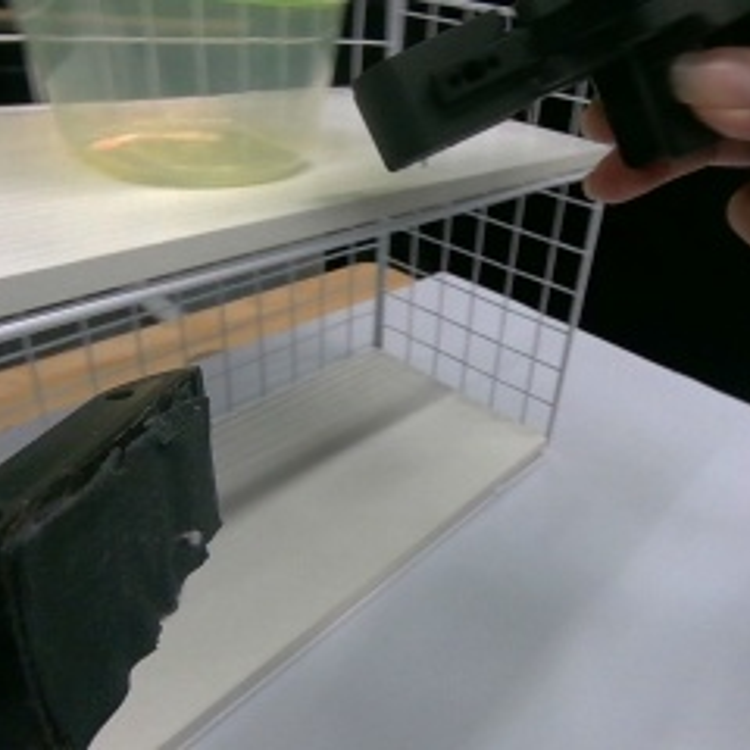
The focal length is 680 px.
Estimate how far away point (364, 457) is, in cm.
39.6
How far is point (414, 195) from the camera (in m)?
0.239
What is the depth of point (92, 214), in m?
0.177
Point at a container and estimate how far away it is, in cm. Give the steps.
Pixel: (179, 95)
Edges: (42, 93), (323, 93)
Span in pixels = 323 − 42 = 281 px
Actual span ≈ 8.0 cm
Distance from the camera = focal length × actual span ÷ span in pixels = 680 × 8.0 ÷ 281 = 19.4 cm
